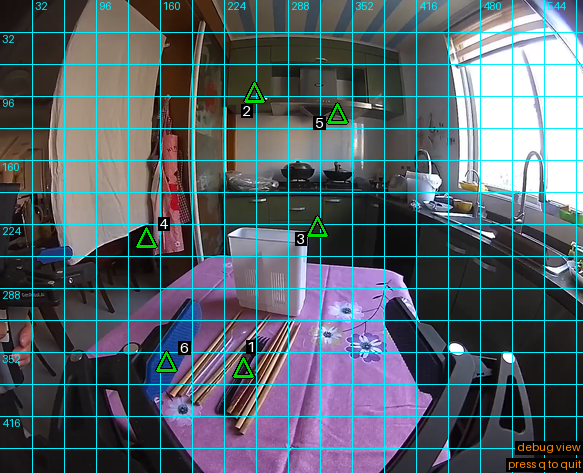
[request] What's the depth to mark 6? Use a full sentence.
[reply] Mark 6 sits 0.07 meters from the camera.
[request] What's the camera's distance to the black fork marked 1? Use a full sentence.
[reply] From the lens, the black fork marked 1 is about 0.29 meters away.
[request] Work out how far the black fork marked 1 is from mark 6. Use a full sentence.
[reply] The vector from the black fork marked 1 to mark 6 has a length of 0.27 meters.
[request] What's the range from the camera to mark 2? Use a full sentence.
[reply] In camera coordinates, mark 2 has a depth of 1.74 meters.
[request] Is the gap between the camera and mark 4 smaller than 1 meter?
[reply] no
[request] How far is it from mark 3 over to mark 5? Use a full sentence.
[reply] The real-world distance between mark 3 and mark 5 is approximately 1.21 meters.
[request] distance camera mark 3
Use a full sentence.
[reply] By my estimate, mark 3 is 1.99 meters from the camera.
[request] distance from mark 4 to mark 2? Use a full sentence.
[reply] The 3D distance between mark 4 and mark 2 comes to 1.81 meters.
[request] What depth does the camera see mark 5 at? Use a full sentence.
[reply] From the lens, mark 5 is about 2.02 meters away.
